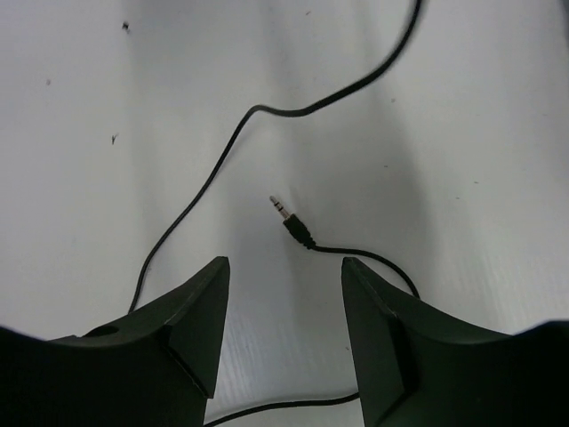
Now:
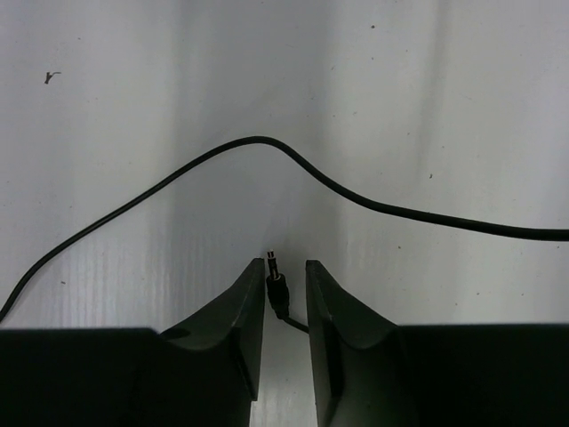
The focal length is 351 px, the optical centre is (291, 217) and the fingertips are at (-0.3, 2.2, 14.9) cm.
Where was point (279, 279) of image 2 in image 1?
[289, 218]
